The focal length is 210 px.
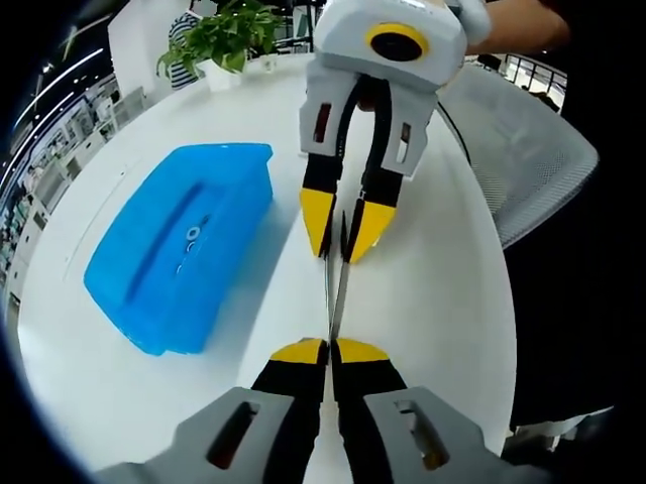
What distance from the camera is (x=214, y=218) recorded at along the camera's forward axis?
0.115 metres

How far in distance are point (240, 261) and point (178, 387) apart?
113 millimetres

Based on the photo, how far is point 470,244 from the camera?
0.541 ft

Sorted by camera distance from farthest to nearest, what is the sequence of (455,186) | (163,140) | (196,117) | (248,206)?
(196,117), (163,140), (455,186), (248,206)

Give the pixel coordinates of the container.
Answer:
(131,312)

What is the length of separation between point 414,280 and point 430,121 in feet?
1.118

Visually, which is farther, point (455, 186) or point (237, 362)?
point (455, 186)

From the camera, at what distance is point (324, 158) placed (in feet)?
0.400

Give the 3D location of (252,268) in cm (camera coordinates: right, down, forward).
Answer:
(-5.6, 2.0, 15.2)

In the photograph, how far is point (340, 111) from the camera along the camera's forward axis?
0.111m

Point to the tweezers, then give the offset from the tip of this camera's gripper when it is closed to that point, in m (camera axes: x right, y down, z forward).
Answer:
[337, 293], offset (0.004, -0.023, 0.026)

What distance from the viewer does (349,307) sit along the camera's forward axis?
5.37 inches

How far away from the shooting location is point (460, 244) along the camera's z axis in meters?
0.165

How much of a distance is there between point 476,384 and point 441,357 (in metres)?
0.041

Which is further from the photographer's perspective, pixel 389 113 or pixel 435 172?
pixel 435 172

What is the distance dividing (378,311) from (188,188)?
8.76 inches

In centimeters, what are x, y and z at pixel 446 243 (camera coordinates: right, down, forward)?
(10.4, 0.1, 16.6)

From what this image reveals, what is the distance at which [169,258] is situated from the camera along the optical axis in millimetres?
152

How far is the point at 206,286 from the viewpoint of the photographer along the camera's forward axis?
11.3 cm
